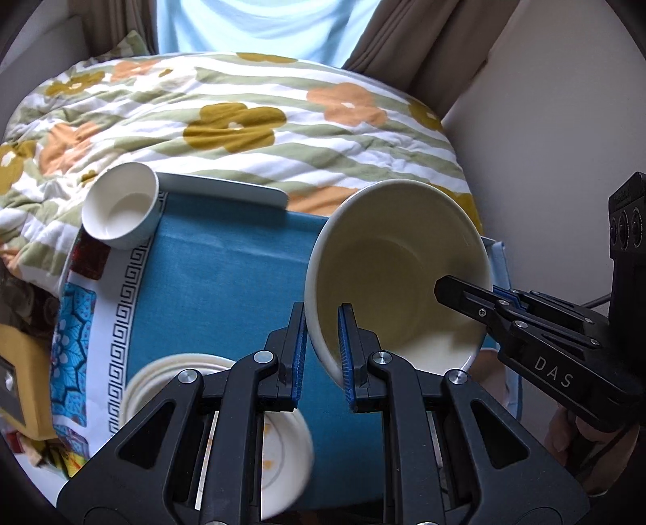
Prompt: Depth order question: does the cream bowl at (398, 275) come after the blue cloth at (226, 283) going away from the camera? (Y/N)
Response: N

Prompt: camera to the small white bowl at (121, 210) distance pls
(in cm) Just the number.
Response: 24.9

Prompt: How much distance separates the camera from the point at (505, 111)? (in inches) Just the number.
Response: 26.8

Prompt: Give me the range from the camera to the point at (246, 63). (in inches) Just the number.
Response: 29.2

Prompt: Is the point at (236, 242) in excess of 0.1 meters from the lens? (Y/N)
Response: Y

